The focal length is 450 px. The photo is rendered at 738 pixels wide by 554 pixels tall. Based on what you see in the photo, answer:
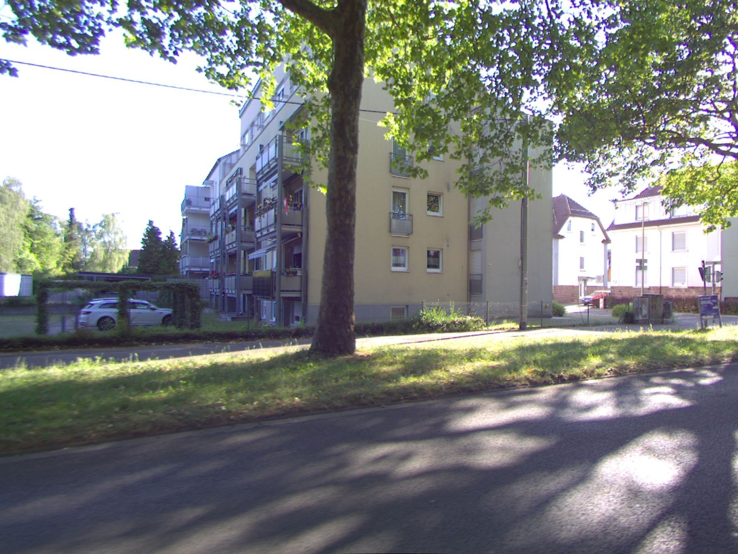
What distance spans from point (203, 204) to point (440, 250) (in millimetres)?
29929

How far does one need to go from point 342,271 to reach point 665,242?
135 feet

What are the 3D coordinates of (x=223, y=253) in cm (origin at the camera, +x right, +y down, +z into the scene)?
(-950, -147, 3049)

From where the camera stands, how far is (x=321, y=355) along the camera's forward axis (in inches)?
305

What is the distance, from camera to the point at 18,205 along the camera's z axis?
6469 centimetres

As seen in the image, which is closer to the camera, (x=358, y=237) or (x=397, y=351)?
(x=397, y=351)

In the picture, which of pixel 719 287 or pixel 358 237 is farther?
pixel 719 287

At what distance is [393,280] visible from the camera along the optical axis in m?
21.6

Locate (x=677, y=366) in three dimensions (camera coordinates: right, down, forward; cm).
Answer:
(584, 163, 822)

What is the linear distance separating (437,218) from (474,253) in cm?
263

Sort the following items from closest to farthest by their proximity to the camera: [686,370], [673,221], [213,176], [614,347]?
[686,370] → [614,347] → [673,221] → [213,176]

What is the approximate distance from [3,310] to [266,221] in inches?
1062

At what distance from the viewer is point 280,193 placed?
23.4 meters

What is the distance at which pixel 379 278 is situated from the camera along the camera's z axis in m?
21.3

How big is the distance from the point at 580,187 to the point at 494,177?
23.1 ft

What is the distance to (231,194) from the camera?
28.1 metres

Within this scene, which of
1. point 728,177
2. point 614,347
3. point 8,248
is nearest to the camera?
point 614,347

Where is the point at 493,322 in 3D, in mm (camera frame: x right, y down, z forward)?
(5453, 1927, 19596)

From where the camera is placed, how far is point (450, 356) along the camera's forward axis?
807cm

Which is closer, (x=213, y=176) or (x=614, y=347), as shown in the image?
(x=614, y=347)

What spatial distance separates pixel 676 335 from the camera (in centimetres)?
1201

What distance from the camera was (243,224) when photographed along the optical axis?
90.5 ft

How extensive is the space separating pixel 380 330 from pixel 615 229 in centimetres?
3686
